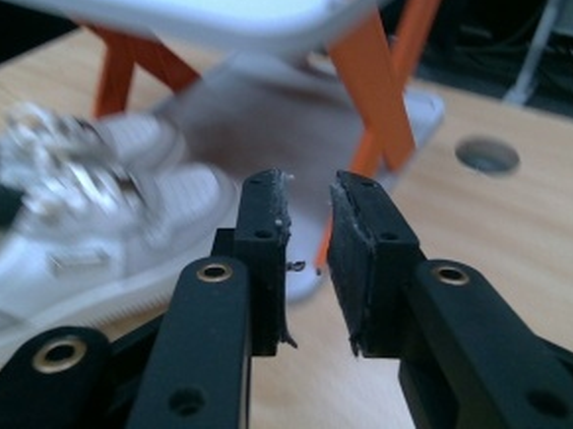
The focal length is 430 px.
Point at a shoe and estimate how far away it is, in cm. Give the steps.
Pixel: (81, 266)
Edge pixels: (51, 175), (103, 322)
Size in the image = sqrt((103 - 51)**2 + (322 - 175)**2) = 156 px
Physical size ~ 7.4 cm
Distance from the camera = focal length * physical size / size in the image = 430 * 7.4 / 156 = 20.4 cm
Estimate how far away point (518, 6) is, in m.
1.633
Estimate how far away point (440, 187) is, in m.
0.325
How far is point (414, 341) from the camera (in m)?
0.075
